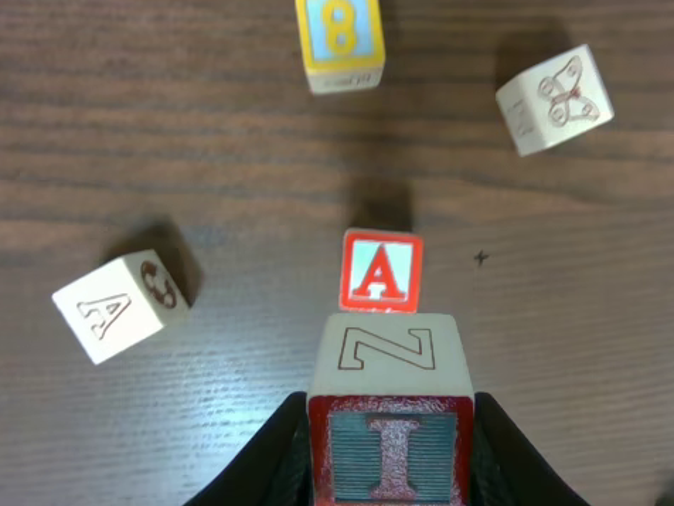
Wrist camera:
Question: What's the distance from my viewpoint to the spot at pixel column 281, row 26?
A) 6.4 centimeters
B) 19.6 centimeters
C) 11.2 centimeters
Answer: B

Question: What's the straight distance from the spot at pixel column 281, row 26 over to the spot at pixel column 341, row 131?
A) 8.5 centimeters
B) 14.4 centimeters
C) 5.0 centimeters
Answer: C

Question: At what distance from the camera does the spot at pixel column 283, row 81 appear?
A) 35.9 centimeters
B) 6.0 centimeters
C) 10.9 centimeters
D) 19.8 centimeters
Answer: D

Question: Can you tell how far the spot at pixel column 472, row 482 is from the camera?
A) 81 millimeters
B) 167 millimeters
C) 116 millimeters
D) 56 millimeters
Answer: A

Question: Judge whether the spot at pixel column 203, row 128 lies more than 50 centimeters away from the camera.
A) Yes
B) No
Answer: B

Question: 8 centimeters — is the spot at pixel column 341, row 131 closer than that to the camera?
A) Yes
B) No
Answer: B

